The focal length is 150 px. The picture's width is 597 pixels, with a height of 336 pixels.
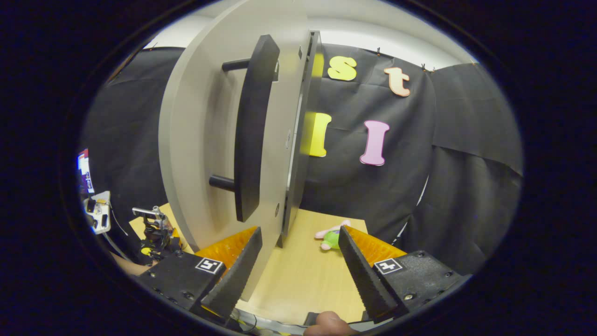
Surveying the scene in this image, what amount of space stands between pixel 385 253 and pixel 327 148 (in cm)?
78.8

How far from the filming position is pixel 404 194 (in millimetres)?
779

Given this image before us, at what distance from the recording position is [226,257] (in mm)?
81

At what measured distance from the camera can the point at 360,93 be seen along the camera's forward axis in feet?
2.372

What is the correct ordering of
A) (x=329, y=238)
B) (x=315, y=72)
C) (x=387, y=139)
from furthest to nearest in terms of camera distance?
(x=387, y=139) > (x=329, y=238) > (x=315, y=72)

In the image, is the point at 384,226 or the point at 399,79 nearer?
the point at 399,79

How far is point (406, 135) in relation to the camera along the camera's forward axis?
696 millimetres

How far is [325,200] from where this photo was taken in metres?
0.916

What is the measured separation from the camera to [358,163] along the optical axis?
0.819 meters

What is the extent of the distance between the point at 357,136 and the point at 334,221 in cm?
56.1

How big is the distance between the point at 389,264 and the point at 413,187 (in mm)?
958

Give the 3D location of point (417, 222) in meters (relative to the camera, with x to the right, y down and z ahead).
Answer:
(0.756, 0.372, 0.696)

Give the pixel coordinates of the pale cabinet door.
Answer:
(200, 140)

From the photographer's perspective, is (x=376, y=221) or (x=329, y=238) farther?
(x=376, y=221)

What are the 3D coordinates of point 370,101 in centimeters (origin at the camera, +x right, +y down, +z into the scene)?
(41.1, -46.5, 71.8)

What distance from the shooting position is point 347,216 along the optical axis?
0.920 m

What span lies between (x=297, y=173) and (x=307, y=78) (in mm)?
311

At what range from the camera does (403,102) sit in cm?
65.1
